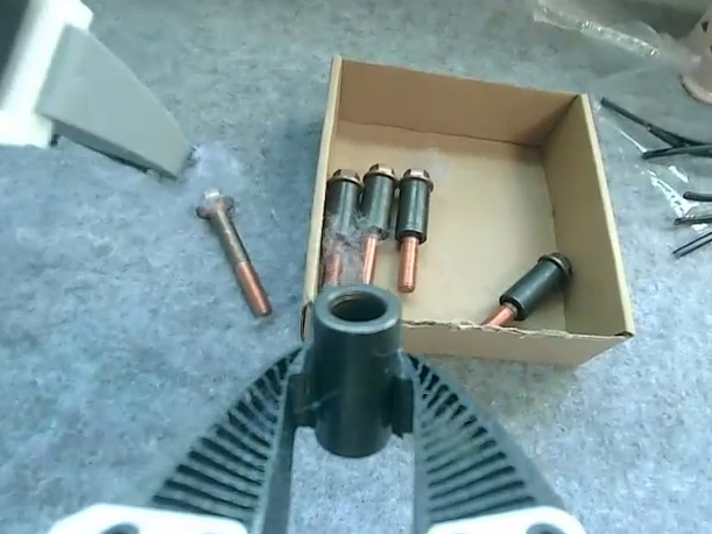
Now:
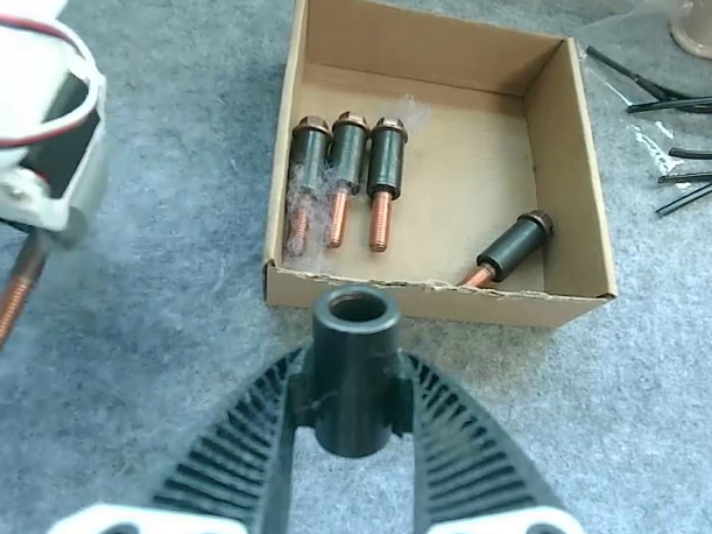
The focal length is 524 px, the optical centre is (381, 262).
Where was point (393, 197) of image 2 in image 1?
[420, 242]
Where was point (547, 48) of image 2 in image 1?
[561, 103]
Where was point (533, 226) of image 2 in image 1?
[552, 268]
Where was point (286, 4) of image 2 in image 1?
[319, 68]
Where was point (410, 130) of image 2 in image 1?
[436, 179]
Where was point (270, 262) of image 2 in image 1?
[309, 304]
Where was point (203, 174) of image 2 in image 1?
[246, 223]
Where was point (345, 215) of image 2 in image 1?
[375, 258]
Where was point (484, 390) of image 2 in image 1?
[509, 425]
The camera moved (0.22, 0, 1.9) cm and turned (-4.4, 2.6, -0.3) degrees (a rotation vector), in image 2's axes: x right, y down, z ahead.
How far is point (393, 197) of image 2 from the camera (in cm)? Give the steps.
In image 1: (420, 242)
Lens distortion: small
Without the rotation = (420, 242) rotated by (4.4, -2.6, 0.3) degrees = (397, 202)
Parallax in y = 202 − 197 = 5 px, too small to triangulate
Estimated depth ≈ 27.4 cm
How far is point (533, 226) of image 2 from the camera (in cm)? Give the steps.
In image 1: (552, 268)
Lens distortion: small
Without the rotation = (552, 268) rotated by (4.4, -2.6, 0.3) degrees = (526, 229)
Parallax in x = 526 − 533 = -7 px, too small to triangulate
Estimated depth ≈ 27.3 cm
